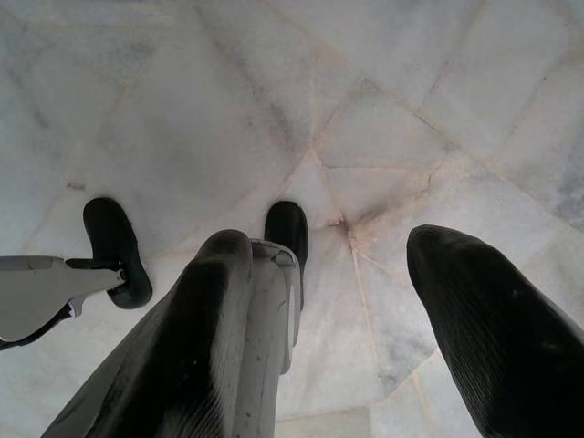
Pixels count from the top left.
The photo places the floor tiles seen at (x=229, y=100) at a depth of 61.3 cm.
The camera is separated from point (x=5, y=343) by 39.6 cm.
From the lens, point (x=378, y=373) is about 63.8 cm away.
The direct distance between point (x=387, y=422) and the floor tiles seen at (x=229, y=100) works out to 61.6 cm.
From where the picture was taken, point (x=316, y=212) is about 62.0 cm away.
